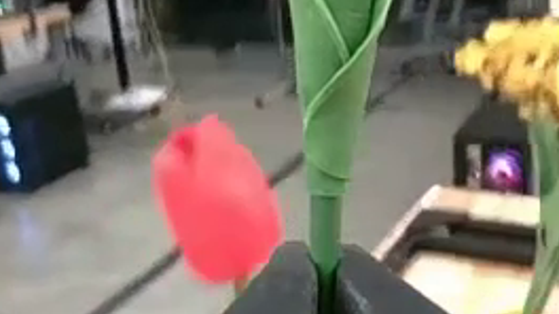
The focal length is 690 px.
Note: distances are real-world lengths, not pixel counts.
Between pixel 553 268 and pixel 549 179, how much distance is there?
65 millimetres

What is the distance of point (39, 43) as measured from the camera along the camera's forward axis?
3.92 meters

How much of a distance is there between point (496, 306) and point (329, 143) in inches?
25.23

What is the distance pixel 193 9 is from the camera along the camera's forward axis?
5859 millimetres

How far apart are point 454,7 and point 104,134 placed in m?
2.59

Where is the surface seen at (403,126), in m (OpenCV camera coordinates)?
(0.727, -0.181, 4.080)

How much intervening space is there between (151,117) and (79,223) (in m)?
1.60

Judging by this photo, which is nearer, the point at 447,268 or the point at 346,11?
the point at 346,11

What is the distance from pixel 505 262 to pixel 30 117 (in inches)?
124.48

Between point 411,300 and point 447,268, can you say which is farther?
point 447,268

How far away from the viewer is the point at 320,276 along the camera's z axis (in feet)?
0.32

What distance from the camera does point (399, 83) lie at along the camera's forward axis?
197.81 inches

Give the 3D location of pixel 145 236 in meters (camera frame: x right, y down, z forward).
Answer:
(-0.584, 0.344, 2.956)

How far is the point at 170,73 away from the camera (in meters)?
5.71

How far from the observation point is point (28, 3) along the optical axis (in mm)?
3965

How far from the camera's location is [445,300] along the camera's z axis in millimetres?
704

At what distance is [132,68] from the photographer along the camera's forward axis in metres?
5.67

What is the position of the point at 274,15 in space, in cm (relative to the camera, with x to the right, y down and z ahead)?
(-4.8, -115.8, 565.8)

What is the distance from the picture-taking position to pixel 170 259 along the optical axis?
273.4 cm

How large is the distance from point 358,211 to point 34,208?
5.219 feet
